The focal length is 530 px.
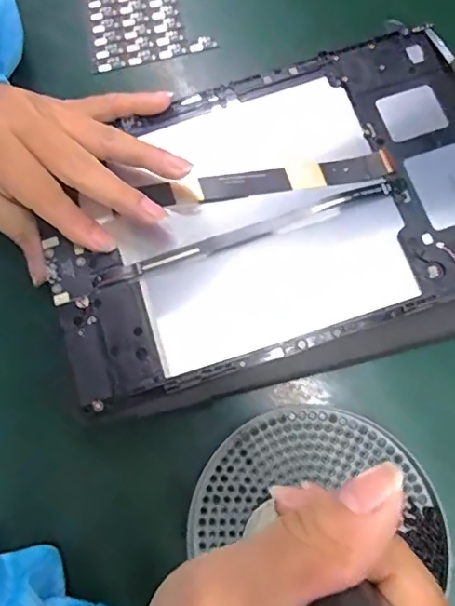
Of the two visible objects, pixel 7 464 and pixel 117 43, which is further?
pixel 117 43

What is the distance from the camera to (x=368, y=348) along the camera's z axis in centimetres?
26.4

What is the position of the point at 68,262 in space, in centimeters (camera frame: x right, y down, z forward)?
(-8.2, -2.2, 27.4)

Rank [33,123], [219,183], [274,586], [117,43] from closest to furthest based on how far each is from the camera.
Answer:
[274,586] < [33,123] < [219,183] < [117,43]

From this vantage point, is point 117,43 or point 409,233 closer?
point 409,233

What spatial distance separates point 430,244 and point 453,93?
3.42 inches

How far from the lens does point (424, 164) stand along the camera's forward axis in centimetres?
27.1

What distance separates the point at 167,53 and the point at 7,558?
0.294 metres

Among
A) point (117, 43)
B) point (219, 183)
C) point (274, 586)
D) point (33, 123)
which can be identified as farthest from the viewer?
point (117, 43)

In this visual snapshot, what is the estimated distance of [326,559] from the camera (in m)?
0.139

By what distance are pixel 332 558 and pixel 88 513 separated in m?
0.178

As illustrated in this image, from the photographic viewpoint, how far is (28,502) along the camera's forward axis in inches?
11.10

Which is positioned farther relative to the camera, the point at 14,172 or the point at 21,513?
the point at 21,513

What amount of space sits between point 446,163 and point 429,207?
2.6 cm

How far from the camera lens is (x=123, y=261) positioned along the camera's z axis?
0.901ft

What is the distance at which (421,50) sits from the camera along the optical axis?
0.921ft

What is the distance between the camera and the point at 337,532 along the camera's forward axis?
14.1 centimetres

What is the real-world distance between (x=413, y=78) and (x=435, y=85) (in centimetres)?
1.2

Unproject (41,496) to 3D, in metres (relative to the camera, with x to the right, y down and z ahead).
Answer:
(-0.095, 0.097, 0.284)

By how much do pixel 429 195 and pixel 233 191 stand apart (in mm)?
101

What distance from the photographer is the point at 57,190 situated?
26.0cm

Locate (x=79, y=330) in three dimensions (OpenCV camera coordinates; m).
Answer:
(-0.074, 0.013, 0.269)

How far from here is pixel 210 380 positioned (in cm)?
26.4
